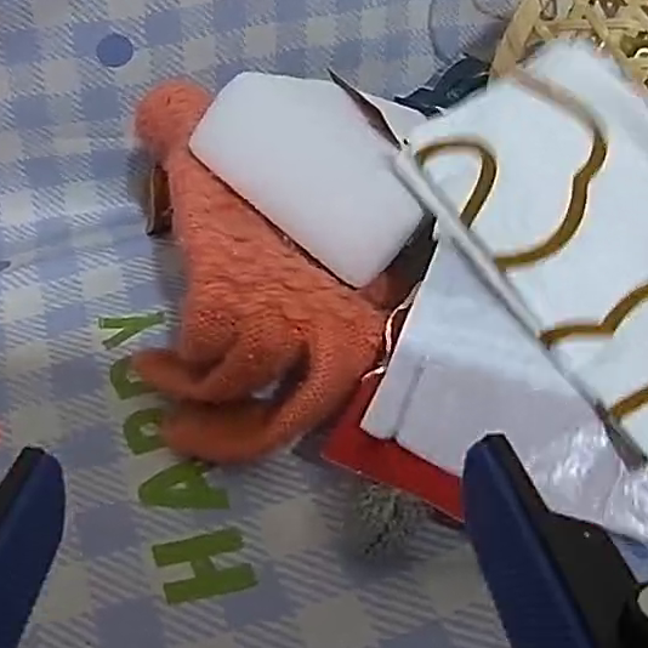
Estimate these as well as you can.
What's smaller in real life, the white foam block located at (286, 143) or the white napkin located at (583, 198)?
white foam block
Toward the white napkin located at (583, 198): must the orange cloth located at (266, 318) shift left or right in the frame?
right
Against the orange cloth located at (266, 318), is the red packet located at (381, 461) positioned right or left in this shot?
right
